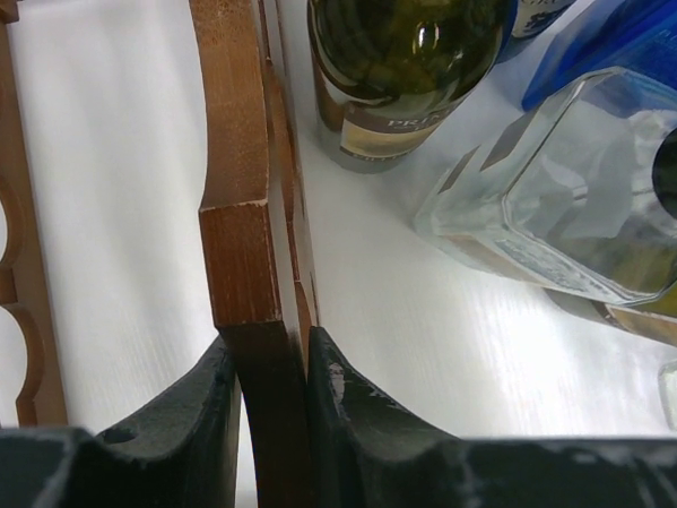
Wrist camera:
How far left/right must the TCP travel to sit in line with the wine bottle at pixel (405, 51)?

right by 0.044 m

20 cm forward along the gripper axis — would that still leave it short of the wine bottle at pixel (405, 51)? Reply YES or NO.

NO

